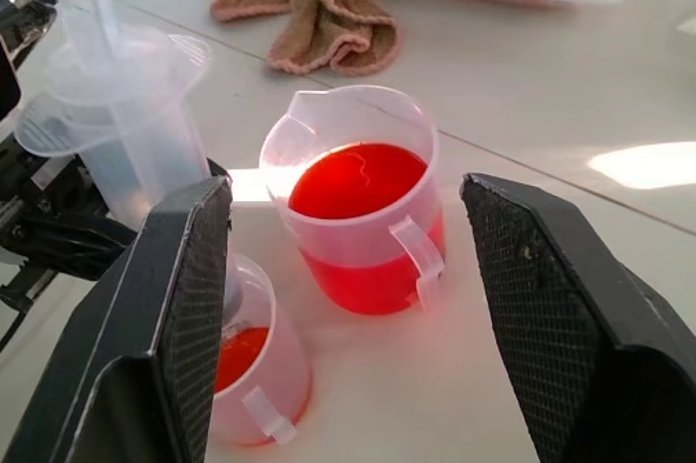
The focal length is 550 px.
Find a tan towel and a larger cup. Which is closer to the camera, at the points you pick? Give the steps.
Tan towel: at (339, 29), depth ≈ 50.0 cm
Larger cup: at (375, 261), depth ≈ 27.6 cm
Depths: 27.6 < 50.0
Answer: larger cup
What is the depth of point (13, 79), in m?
0.211
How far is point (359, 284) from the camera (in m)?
0.296
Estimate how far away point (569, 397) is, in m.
0.065
